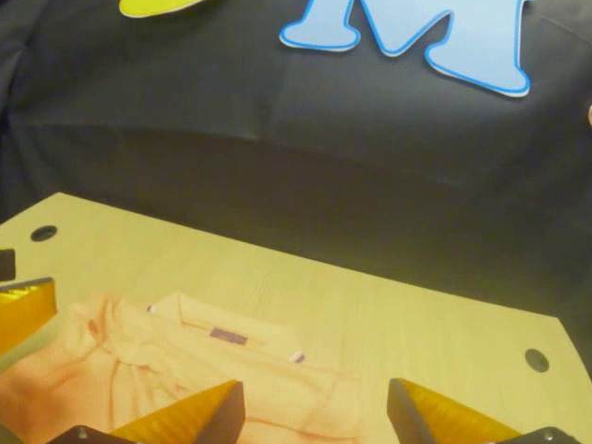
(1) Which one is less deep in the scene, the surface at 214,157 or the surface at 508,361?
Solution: the surface at 508,361
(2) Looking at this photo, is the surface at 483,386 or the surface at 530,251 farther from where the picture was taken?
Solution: the surface at 530,251
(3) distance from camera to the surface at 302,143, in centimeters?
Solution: around 40.4 cm
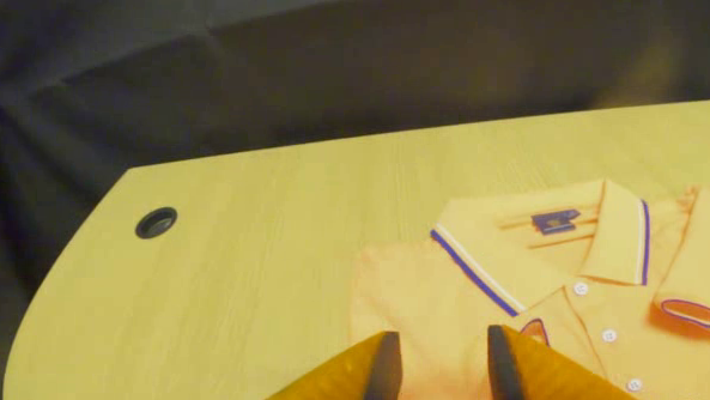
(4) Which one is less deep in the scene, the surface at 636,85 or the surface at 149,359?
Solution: the surface at 149,359
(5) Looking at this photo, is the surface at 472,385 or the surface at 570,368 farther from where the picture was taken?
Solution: the surface at 472,385
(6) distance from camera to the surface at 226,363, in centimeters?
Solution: around 22.2 cm
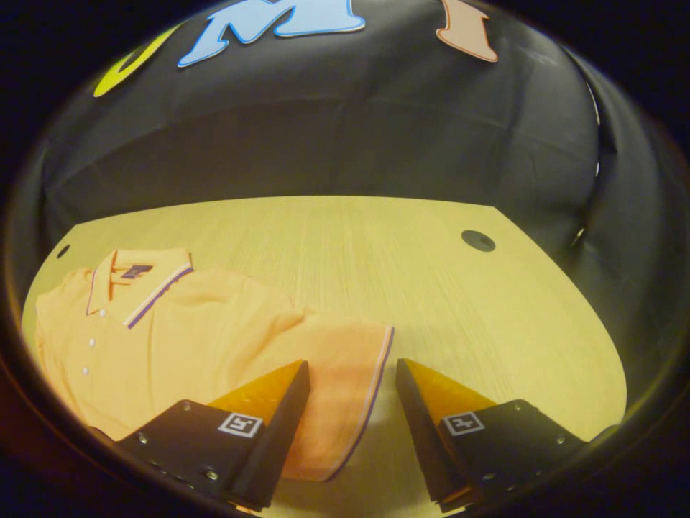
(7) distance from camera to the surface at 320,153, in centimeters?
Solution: around 48.5 cm
